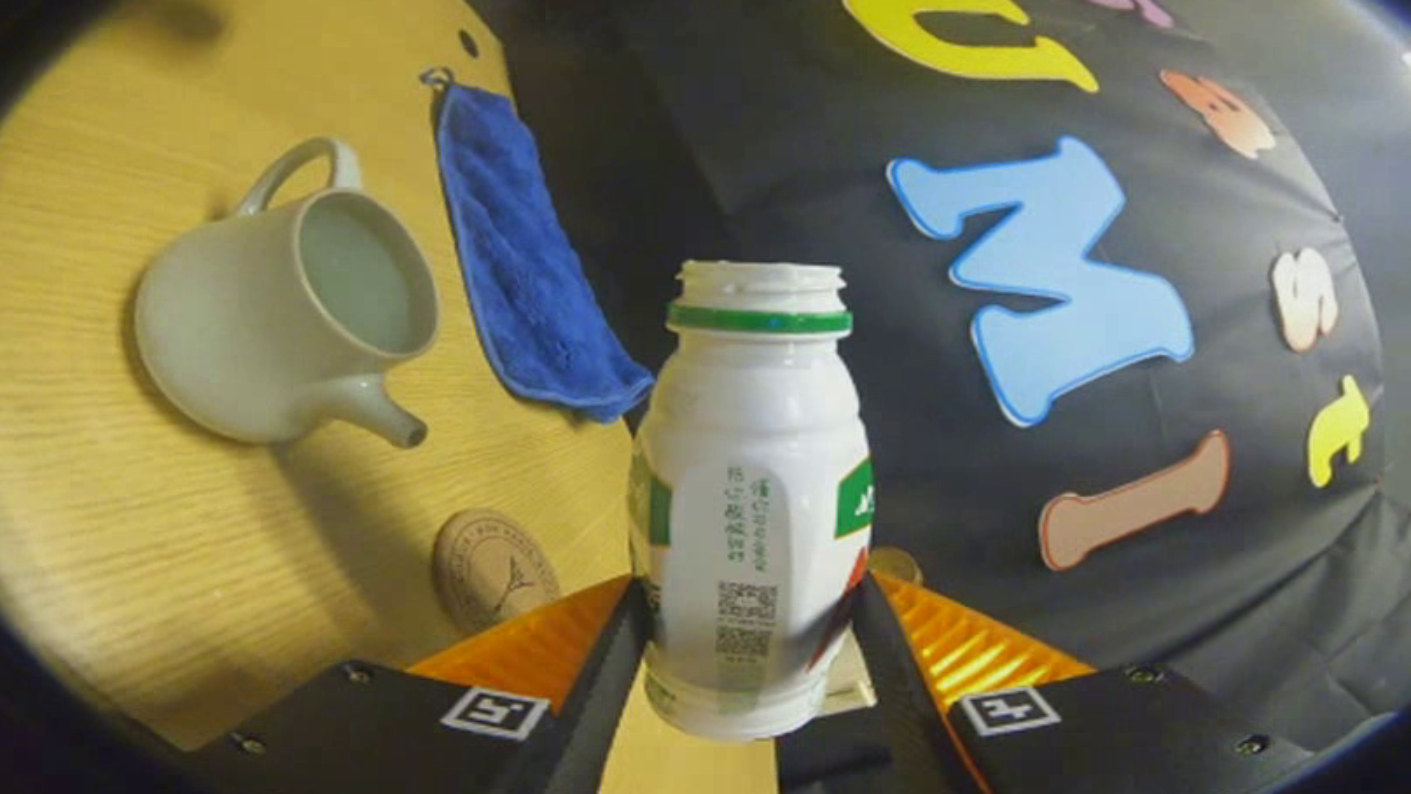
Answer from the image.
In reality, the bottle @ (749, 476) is 0.052m wide.
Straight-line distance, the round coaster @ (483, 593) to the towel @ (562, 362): 0.212m.
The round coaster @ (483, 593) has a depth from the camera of 0.232m.
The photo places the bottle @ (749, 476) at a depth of 0.109m.
